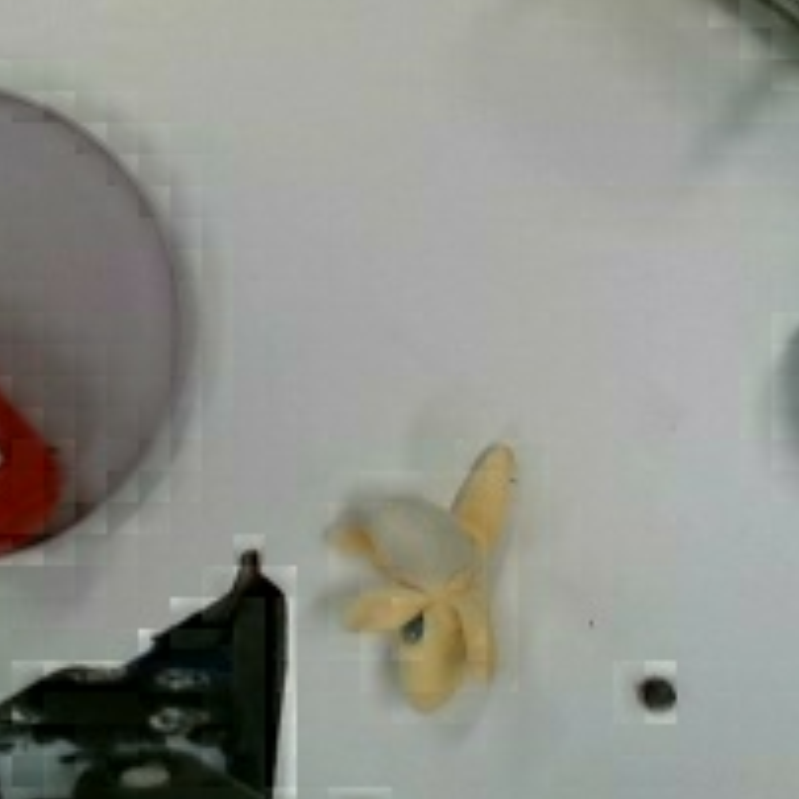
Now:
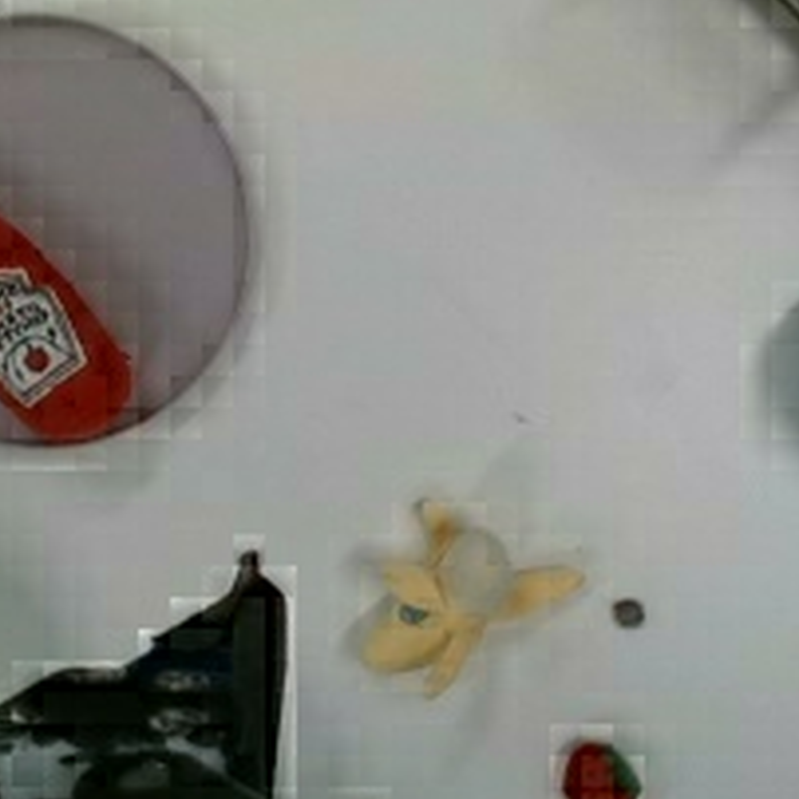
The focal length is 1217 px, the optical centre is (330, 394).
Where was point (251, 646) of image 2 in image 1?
on the gripper
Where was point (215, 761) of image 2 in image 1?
on the gripper
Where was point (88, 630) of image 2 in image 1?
hidden
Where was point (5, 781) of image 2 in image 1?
on the gripper
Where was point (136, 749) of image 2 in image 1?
on the gripper
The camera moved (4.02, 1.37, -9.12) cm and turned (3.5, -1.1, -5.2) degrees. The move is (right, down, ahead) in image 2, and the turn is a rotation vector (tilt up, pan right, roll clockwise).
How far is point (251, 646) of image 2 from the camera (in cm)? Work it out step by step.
In image 1: it moves with the camera, so can't triangulate
Depth ≈ 13.3 cm
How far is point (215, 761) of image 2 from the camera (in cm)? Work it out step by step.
In image 1: it moves with the camera, so can't triangulate
Depth ≈ 10.7 cm
